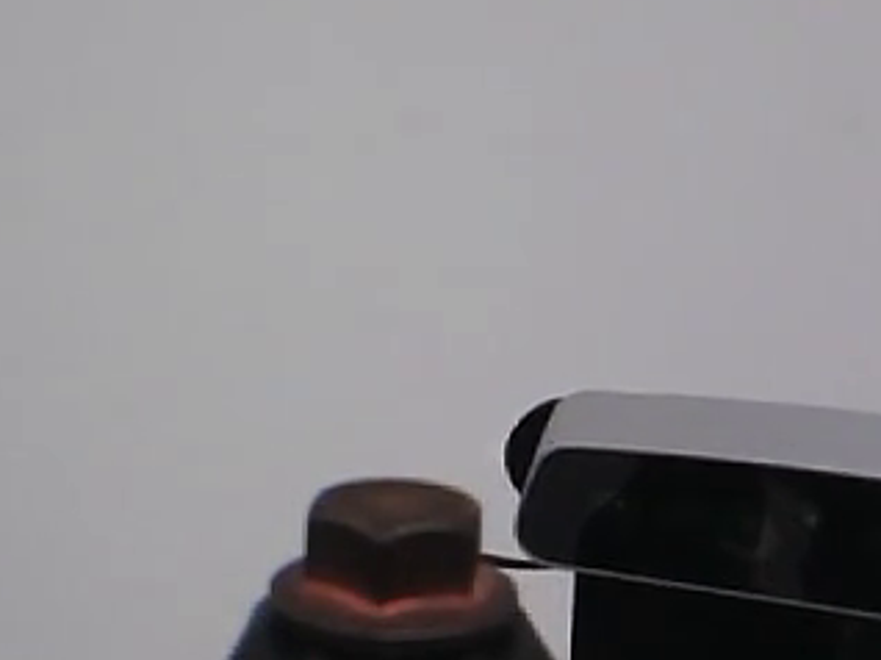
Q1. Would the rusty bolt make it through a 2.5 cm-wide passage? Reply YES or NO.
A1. YES

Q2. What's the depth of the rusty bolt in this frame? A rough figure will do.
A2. About 11 cm

